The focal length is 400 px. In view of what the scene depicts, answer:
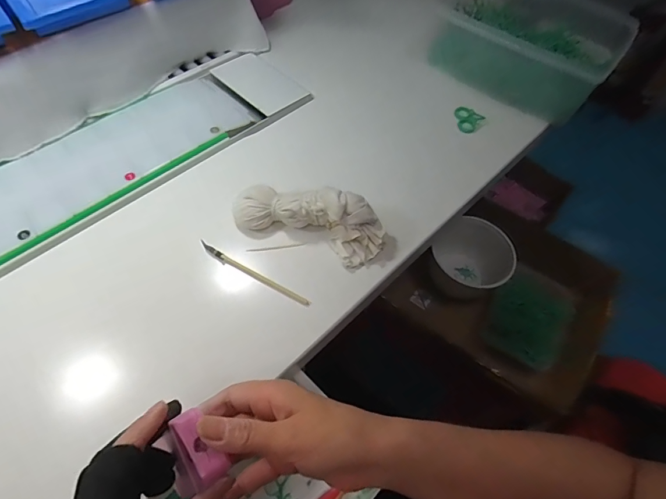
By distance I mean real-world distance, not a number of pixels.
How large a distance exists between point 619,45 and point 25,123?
2.581 ft

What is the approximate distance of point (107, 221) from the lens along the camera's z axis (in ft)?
2.190

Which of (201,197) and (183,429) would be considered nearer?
(183,429)

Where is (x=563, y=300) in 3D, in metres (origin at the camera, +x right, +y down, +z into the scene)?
(0.405, 0.090, 0.709)

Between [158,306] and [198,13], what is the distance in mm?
476

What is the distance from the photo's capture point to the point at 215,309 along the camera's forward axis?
29.86 inches

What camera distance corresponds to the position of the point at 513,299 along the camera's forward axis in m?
0.649

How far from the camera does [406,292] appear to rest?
708 millimetres

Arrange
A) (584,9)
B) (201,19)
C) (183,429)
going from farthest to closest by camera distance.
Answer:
1. (584,9)
2. (201,19)
3. (183,429)

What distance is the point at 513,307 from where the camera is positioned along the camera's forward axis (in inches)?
25.38

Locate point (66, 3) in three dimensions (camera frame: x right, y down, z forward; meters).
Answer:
(-0.263, -0.243, 0.398)

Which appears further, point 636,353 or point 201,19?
point 636,353

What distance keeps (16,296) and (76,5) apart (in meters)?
0.421

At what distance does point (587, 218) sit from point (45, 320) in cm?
144.4

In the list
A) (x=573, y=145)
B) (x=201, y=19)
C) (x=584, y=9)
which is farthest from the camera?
(x=573, y=145)

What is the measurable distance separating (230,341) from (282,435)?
0.547m

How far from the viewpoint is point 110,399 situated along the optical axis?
67.2 cm

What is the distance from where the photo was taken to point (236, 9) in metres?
0.561

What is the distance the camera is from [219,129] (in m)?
0.496

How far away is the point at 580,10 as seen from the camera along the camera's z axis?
62.5 centimetres

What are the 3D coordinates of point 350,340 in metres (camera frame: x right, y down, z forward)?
(0.028, 0.143, 0.634)

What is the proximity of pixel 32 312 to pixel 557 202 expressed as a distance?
4.744ft

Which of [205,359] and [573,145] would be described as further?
[573,145]
